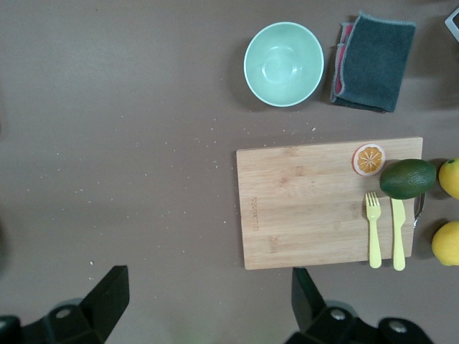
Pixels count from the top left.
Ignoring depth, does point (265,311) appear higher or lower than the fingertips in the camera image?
Lower

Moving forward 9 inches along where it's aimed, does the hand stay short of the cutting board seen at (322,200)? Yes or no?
Yes

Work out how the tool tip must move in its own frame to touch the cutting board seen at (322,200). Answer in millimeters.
181 to the right / 30 down / 341 forward

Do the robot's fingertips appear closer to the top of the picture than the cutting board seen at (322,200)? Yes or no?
No

